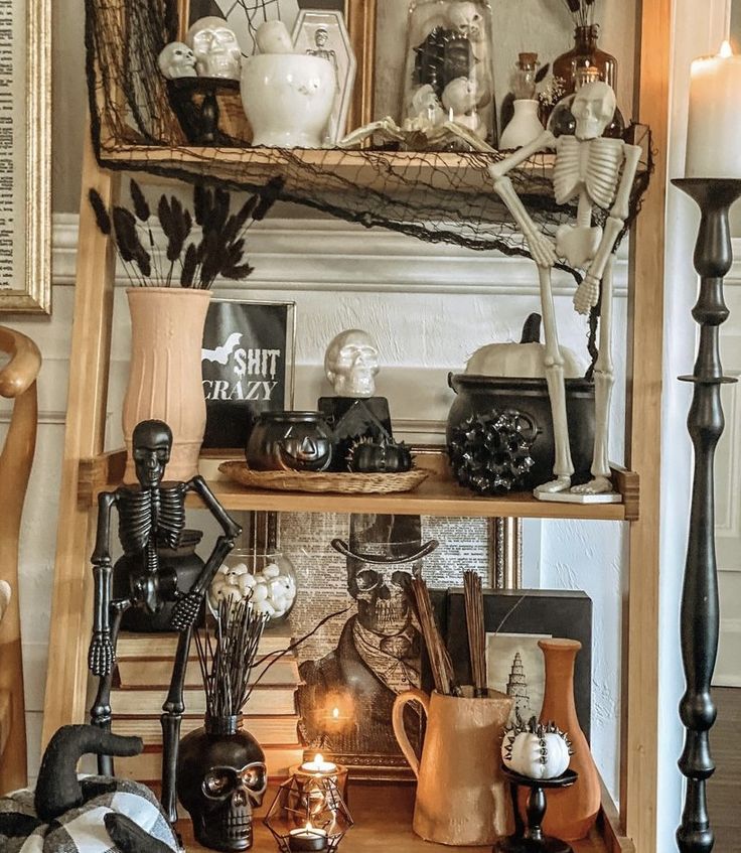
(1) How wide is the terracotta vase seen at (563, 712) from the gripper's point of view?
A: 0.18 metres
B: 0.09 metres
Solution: B
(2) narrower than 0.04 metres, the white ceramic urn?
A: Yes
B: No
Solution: B
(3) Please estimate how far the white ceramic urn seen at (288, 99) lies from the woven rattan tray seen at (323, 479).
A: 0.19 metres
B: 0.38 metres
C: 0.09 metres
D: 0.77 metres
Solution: B
